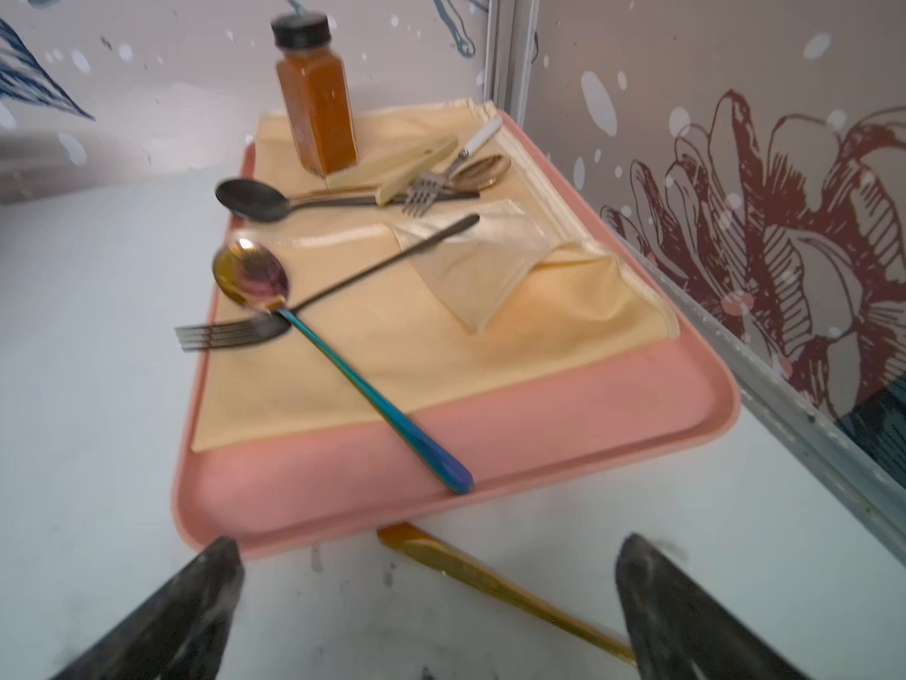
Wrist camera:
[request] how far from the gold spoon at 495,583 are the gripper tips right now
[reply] roughly 75 mm
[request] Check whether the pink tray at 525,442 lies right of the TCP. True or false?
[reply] true
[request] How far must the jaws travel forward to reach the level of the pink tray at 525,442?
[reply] roughly 84 mm
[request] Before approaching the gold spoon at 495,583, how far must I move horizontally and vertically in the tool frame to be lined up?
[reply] right: 28 mm and down: 61 mm
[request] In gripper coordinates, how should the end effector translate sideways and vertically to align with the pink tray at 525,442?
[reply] right: 50 mm and down: 39 mm
